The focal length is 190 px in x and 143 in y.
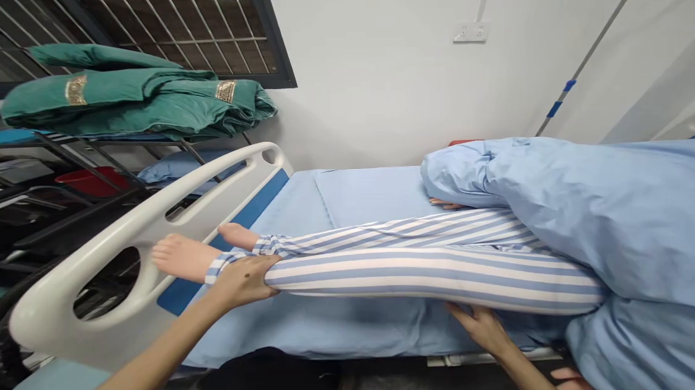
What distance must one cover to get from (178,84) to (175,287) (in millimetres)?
1043

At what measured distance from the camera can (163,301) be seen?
0.487m

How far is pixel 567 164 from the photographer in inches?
12.73

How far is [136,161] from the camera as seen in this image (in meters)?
1.773

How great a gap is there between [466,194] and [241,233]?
0.672 m

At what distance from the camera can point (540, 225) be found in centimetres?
32.7

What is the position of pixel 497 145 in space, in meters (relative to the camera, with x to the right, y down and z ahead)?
(0.485, -0.213, 0.540)

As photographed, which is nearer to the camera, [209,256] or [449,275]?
[449,275]

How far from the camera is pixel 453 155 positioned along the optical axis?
596 mm

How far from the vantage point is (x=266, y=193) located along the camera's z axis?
0.872 m

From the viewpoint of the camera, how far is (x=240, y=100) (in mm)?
1076

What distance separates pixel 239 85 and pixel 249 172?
27.99 inches

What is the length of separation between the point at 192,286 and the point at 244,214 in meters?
0.301

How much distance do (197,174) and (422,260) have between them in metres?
0.612

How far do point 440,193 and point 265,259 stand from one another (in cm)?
59.5

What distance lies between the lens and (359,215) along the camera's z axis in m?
0.724

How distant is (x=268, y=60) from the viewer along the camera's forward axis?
122.2 centimetres

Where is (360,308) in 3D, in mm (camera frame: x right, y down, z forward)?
(35, 336, 443)

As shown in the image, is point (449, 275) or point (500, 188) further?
point (500, 188)

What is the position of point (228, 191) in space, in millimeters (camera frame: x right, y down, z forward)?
(-354, -17, 671)
